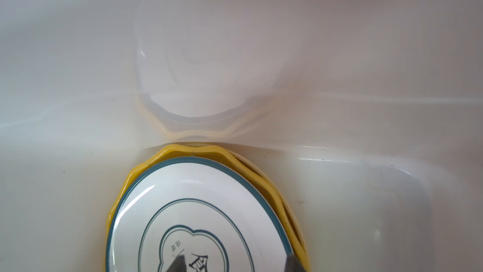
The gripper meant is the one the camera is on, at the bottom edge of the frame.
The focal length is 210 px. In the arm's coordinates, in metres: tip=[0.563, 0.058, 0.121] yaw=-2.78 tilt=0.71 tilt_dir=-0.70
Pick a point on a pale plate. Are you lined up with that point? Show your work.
Pale plate: pixel (190, 210)
Spot straight below the gripper: (267, 235)
Gap right in the image ≈ -0.070 m
Gap up in the image ≈ 0.013 m
Image right, in the arm's axes = (cos(yaw), sin(yaw)) = (cos(-2.78), sin(-2.78)) = (-0.935, -0.354)
Image up, in the arm's axes = (-sin(yaw), cos(yaw)) = (0.354, -0.935)
Move = gap right × image right + gap up × image up = -0.070 × (-0.935, -0.354) + 0.013 × (0.354, -0.935) = (0.070, 0.013) m
Goal = tip + move = (0.563, 0.058) + (0.070, 0.013) = (0.633, 0.071) m
Length of the move = √(0.070² + 0.013²) = 0.071 m
Lined up (within 0.02 m)? 0.071 ≥ 0.02, so no
